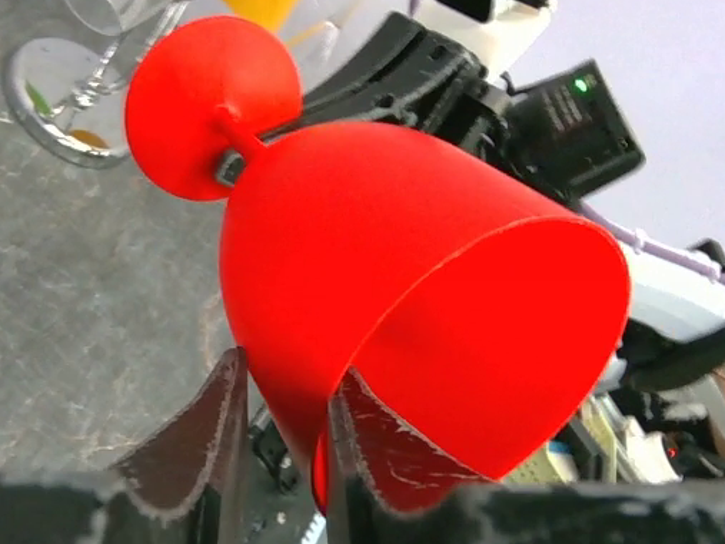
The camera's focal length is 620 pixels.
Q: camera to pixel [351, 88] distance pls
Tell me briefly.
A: In camera coordinates, pixel [351, 88] has a depth of 28.4 cm.
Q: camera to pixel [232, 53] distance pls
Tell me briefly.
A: In camera coordinates, pixel [232, 53] has a depth of 23.0 cm.
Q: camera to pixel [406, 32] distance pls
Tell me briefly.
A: In camera coordinates, pixel [406, 32] has a depth of 29.1 cm.
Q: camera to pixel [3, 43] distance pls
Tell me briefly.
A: In camera coordinates, pixel [3, 43] has a depth of 57.1 cm.
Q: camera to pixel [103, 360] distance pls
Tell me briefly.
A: In camera coordinates, pixel [103, 360] has a depth of 51.6 cm.
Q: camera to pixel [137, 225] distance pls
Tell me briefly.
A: In camera coordinates, pixel [137, 225] has a depth of 61.3 cm.
